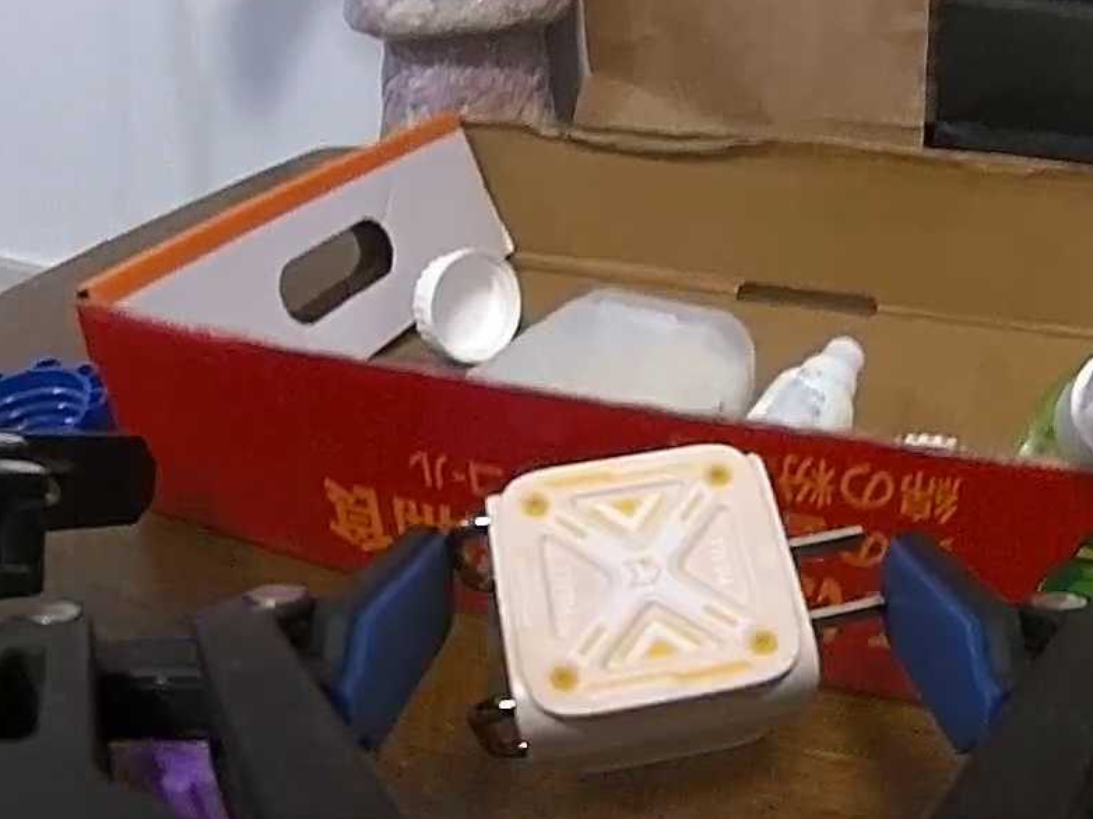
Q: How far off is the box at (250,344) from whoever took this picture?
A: Approximately 24.0cm.
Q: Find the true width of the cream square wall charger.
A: Approximately 3.9cm.
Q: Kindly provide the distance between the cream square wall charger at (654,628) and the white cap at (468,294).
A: Approximately 26.8cm.
